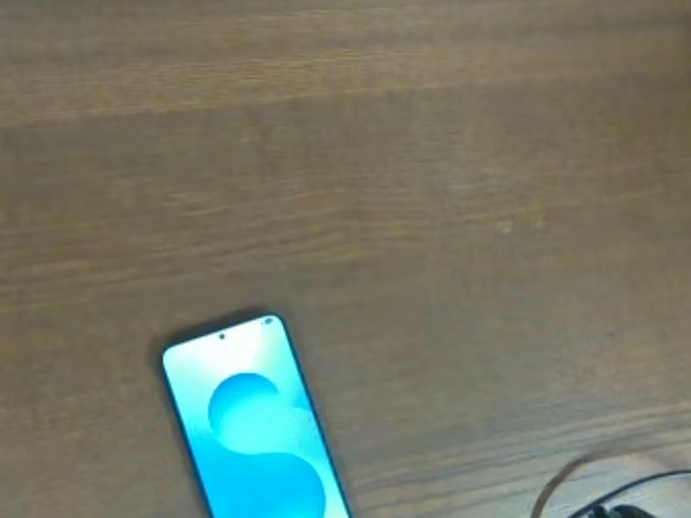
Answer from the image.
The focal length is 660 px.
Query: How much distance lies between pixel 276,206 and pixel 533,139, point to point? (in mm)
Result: 197 mm.
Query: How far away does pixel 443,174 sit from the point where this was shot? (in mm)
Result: 453 mm.
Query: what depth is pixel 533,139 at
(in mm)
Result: 483 mm.
